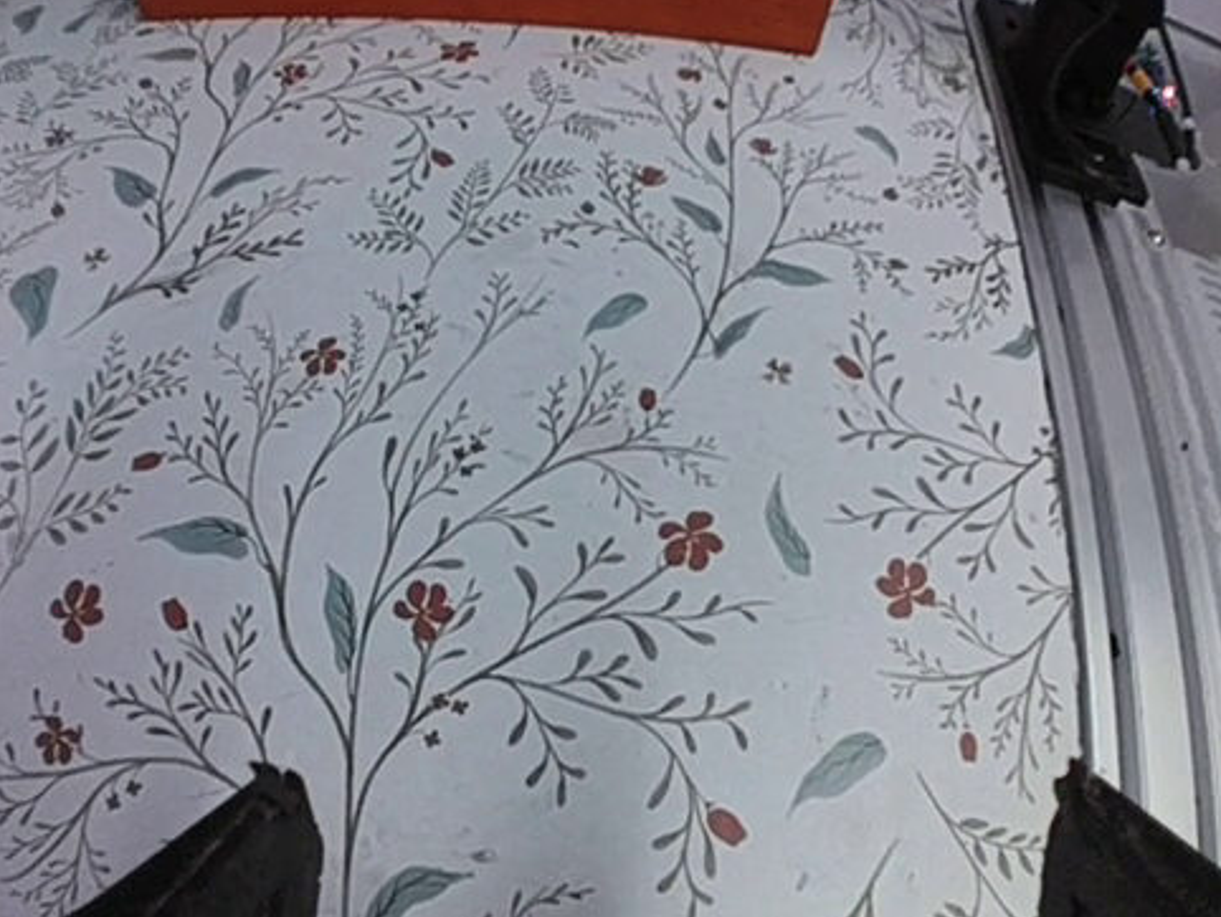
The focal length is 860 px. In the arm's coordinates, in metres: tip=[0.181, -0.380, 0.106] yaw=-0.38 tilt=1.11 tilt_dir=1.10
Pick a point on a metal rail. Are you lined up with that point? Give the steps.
Metal rail: pixel (1189, 464)
Going straight down, the gripper lands at: (595, 899)
Error right in the image ≈ 0.213 m
Error up in the image ≈ 0.138 m
Image right, in the arm's axes = (cos(yaw), sin(yaw)) = (cos(-0.38), sin(-0.38)) = (0.929, -0.371)
Image up, in the arm's axes = (-sin(yaw), cos(yaw)) = (0.371, 0.929)
Move = error right * image right + error up * image up = 0.213 * (0.929, -0.371) + 0.138 * (0.371, 0.929) = (0.249, 0.049) m
Target = tip + move = (0.181, -0.380) + (0.249, 0.049) = (0.430, -0.331) m
Distance to move = sqrt(0.249^2 + 0.049^2) = 0.254 m
Lined up (within 0.02 m)? 0.254 >= 0.02, so no
